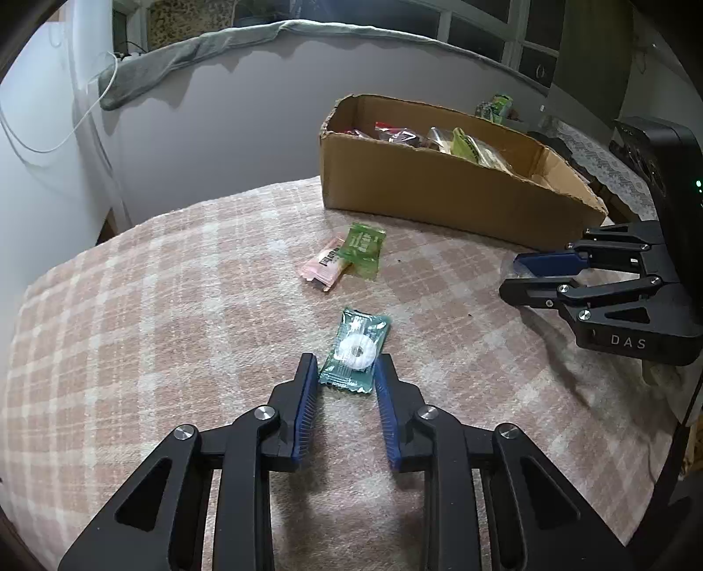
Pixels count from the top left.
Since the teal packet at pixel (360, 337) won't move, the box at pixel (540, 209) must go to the left in the image to meet it.
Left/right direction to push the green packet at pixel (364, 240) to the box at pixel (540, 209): right.
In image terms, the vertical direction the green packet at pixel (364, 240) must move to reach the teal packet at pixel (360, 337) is down.
